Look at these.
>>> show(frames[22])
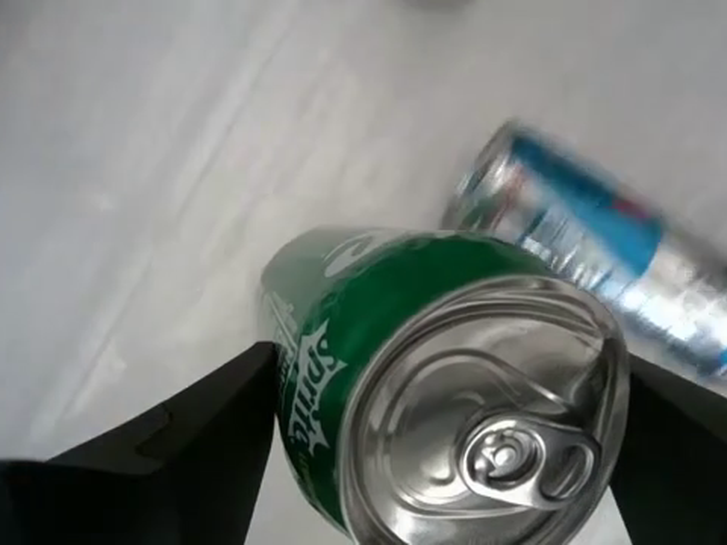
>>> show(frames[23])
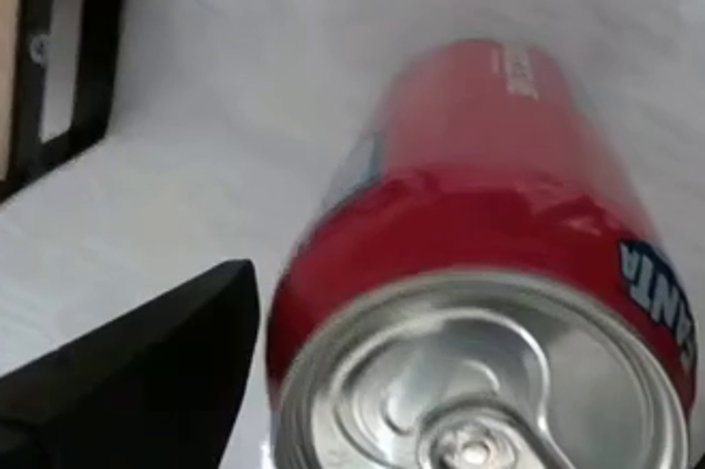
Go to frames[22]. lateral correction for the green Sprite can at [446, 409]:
right by 1 mm
